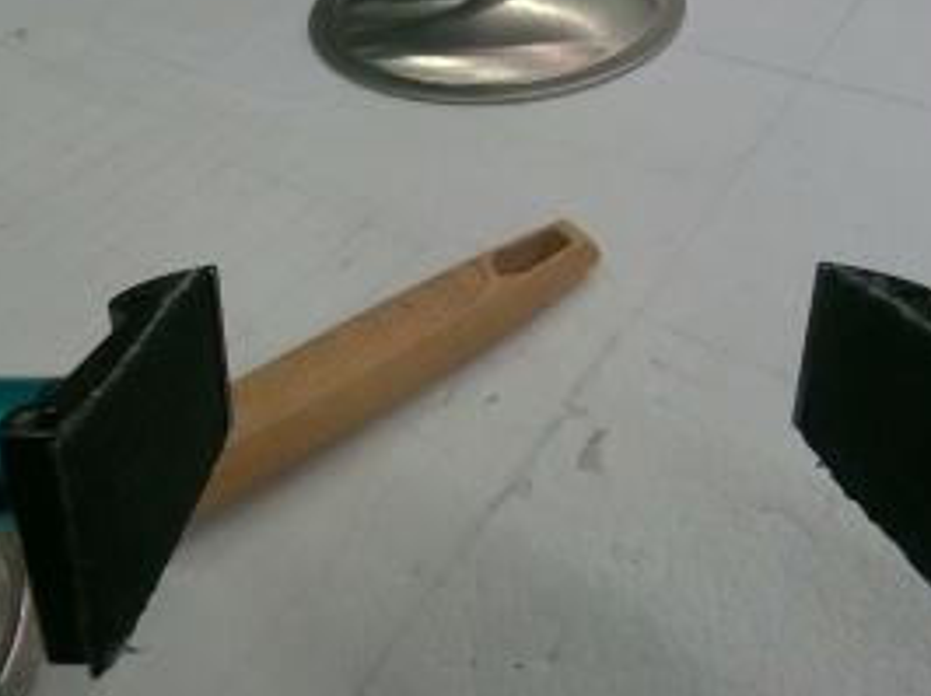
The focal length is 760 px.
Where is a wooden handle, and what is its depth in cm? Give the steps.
Position in the image: (313, 393)
Opposite edges: (360, 316), (406, 394)
Size in the image = √((406 - 360)² + (394 - 316)²) = 91 px
True size ≈ 2.0 cm
Distance from the camera = focal length · true size / size in the image = 760 · 2.0 / 91 = 16.7 cm
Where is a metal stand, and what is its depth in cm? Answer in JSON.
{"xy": [498, 12], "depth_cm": 27.9}
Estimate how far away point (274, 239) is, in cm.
21.4
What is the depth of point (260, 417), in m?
0.15
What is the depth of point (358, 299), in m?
0.19
